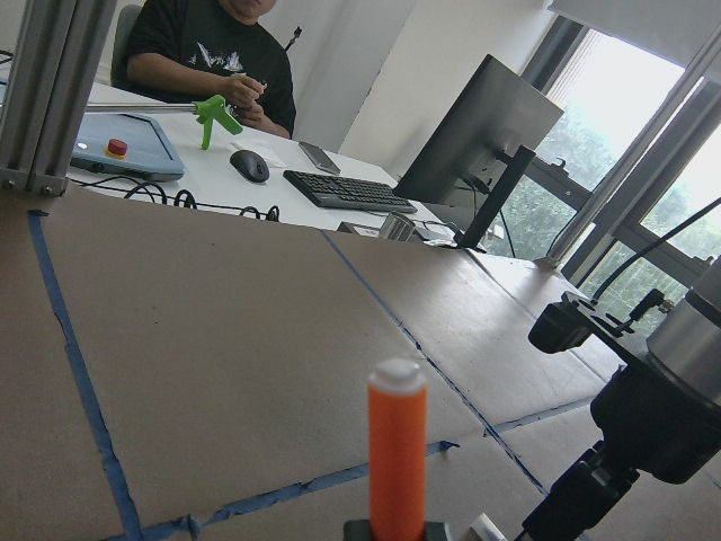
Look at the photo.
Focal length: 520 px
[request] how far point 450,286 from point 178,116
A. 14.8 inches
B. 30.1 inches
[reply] B. 30.1 inches
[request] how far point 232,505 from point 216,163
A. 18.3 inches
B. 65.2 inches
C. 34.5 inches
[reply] C. 34.5 inches
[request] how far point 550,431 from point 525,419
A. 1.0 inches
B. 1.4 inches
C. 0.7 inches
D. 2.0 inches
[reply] B. 1.4 inches
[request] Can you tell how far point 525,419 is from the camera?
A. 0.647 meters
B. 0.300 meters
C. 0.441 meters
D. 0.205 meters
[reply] A. 0.647 meters
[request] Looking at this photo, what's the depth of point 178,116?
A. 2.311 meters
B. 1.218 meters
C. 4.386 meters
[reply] B. 1.218 meters
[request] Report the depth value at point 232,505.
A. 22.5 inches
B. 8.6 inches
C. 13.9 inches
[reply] C. 13.9 inches
